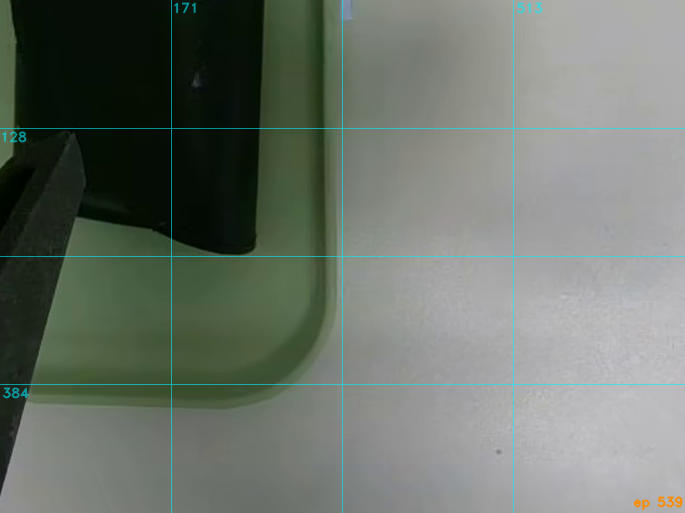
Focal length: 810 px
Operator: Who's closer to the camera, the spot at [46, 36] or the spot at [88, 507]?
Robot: spot at [46, 36]
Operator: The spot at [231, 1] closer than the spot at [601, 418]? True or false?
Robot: True.
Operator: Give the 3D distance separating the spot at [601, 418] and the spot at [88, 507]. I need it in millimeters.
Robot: 160
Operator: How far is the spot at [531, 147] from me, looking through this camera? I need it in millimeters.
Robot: 231
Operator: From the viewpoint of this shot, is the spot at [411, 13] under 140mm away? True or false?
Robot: False.
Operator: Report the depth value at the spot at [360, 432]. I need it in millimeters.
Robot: 249
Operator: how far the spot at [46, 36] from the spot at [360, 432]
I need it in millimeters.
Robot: 144
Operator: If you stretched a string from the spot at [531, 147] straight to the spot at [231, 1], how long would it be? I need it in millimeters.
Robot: 95
